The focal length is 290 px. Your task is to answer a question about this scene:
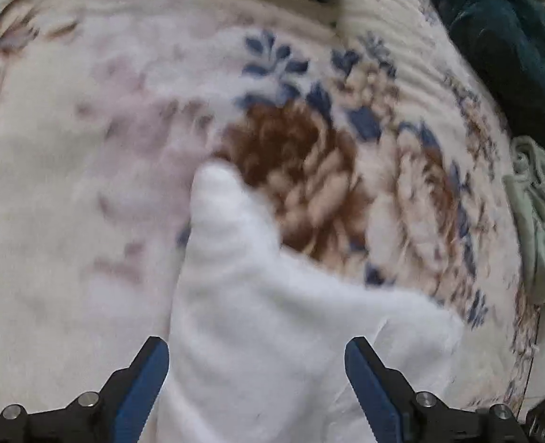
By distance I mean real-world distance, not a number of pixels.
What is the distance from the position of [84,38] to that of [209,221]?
184 millimetres

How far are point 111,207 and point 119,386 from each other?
0.11 metres

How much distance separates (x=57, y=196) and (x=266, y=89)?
0.17 m

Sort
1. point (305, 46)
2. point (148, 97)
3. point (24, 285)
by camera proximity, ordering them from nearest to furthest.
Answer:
point (24, 285)
point (148, 97)
point (305, 46)

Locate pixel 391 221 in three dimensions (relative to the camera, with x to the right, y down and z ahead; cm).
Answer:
(10.7, -0.2, 24.7)

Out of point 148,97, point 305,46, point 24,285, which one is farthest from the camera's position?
point 305,46

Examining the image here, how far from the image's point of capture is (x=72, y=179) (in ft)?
0.47

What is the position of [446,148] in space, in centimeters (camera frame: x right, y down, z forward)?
(22.3, -10.0, 31.9)

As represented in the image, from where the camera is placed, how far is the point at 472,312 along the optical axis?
0.30m

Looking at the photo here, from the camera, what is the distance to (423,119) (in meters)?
0.31

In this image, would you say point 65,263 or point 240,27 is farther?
point 240,27

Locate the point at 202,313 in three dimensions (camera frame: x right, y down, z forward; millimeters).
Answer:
(-38, 50, 151)

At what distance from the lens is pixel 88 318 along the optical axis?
0.13m

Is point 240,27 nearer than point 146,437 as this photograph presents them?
No

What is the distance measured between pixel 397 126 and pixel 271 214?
18.4 centimetres

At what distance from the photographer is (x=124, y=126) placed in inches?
6.42

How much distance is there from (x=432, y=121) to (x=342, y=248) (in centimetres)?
23.5

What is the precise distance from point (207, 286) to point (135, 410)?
0.09 metres

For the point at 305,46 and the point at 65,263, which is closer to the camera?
the point at 65,263

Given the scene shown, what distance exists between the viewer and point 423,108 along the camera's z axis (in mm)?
312

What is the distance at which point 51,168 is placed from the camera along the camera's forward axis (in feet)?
0.46

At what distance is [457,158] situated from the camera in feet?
1.08

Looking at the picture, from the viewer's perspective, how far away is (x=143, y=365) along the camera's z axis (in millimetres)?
81
